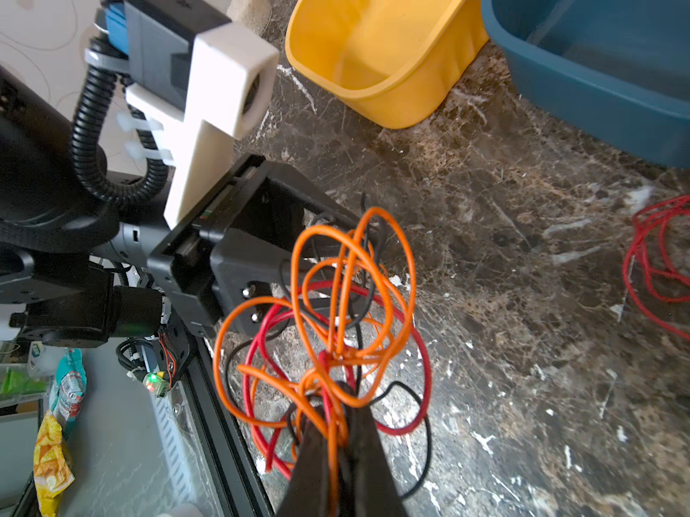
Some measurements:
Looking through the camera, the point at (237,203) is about 15.6 cm away.
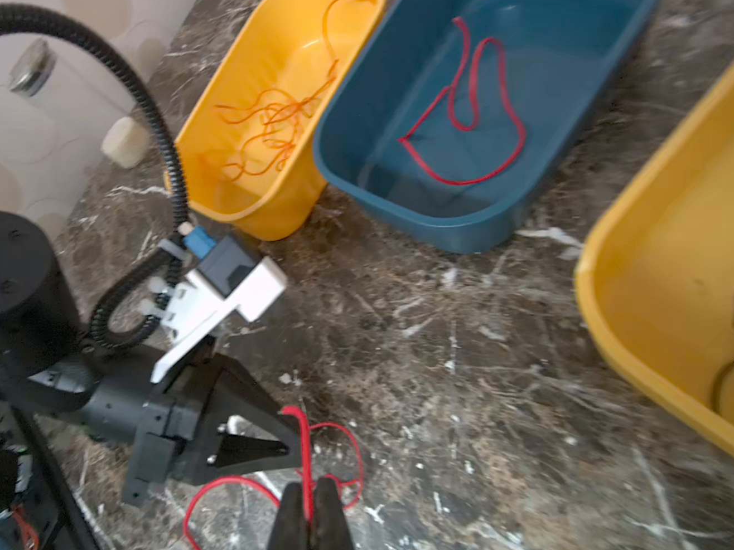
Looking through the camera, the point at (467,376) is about 25.3 cm away.
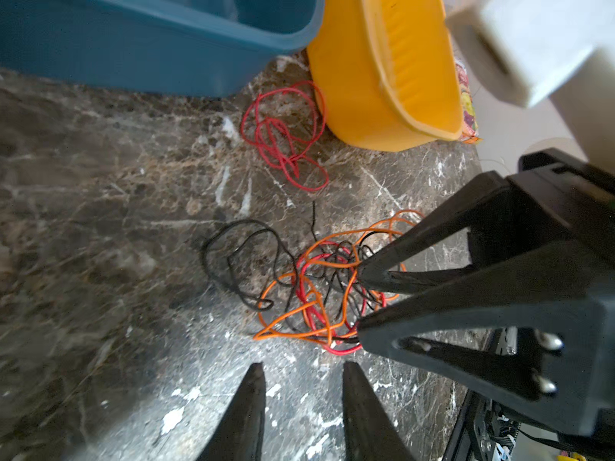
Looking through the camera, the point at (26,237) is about 9.7 cm away.
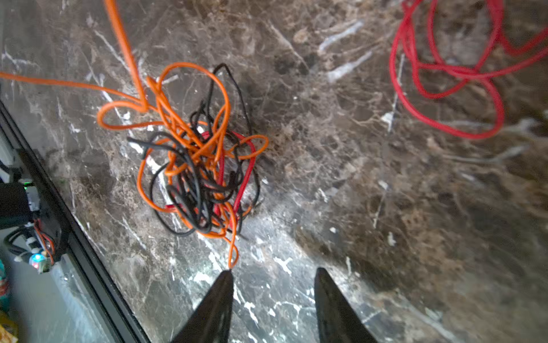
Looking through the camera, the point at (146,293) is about 20.3 cm away.
